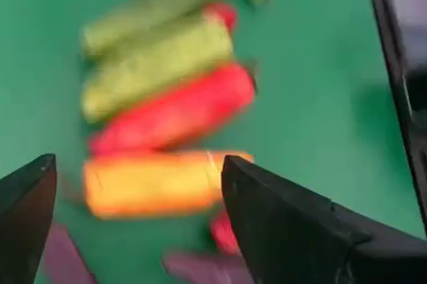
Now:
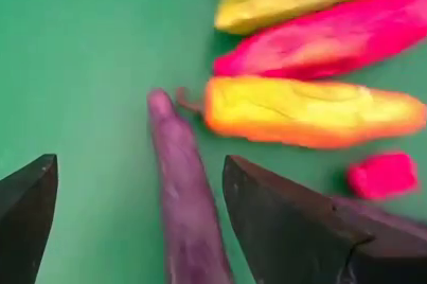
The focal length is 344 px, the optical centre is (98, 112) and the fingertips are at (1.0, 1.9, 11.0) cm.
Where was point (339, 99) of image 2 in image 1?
[190, 165]
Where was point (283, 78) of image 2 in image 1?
[144, 153]
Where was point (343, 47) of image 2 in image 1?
[187, 121]
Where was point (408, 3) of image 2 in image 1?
[227, 80]
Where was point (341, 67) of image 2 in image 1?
[187, 138]
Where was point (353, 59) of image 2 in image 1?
[195, 131]
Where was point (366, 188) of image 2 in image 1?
[224, 241]
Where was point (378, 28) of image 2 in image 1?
[209, 103]
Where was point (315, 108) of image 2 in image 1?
[172, 176]
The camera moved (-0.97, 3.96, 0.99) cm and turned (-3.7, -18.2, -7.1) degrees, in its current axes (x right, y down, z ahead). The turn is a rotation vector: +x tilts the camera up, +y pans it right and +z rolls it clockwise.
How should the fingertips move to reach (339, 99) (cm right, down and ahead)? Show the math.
Same point in image 1: (190, 165)
Lens distortion: small
Corrected for the turn = (190, 165) rotated by (3.7, 18.2, 7.1) degrees = (313, 168)
Parallax in y = 168 − 99 = 69 px
Pixels from centre = 168 − 112 = 56 px
Depth = (focal length × move down − pixels from centre × move ahead) ÷ parallax = (344 × 3.96 − 56 × 0.99) ÷ 69 = (1362.24 − 55.44) ÷ 69 = 1306.8 ÷ 69 = 18.9 cm
Right of the camera = (x − centre x) × depth ÷ focal length = (339 − 98) × 18.9 ÷ 344 = 13.2 cm
Down from the camera = (y − centre y) × depth ÷ focal length = (99 − 112) × 18.9 ÷ 344 = -0.7 cm
From the fingertips = (right, down, depth) − fingertips = (13.2, -0.7, 18.9) − (1.0, 1.9, 11.0) = (12.2, -2.6, 7.9) cm
Would the fingertips close on that exact spot? no
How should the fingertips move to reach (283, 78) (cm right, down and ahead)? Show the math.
Same point in image 1: (144, 153)
Lens distortion: small
Corrected for the turn = (144, 153) rotated by (3.7, 18.2, 7.1) degrees = (259, 146)
Parallax in y = 146 − 78 = 68 px
Pixels from centre = 146 − 112 = 34 px
Depth = (focal length × move down − pixels from centre × move ahead) ÷ parallax = (344 × 3.96 − 34 × 0.99) ÷ 68 = (1362.24 − 33.66) ÷ 68 = 1328.58 ÷ 68 = 19.5 cm
Right of the camera = (x − centre x) × depth ÷ focal length = (283 − 98) × 19.5 ÷ 344 = 10.5 cm
Down from the camera = (y − centre y) × depth ÷ focal length = (78 − 112) × 19.5 ÷ 344 = -1.9 cm
From the fingertips = (right, down, depth) − fingertips = (10.5, -1.9, 19.5) − (1.0, 1.9, 11.0) = (9.5, -3.8, 8.5) cm
Would the fingertips close on that exact spot? no
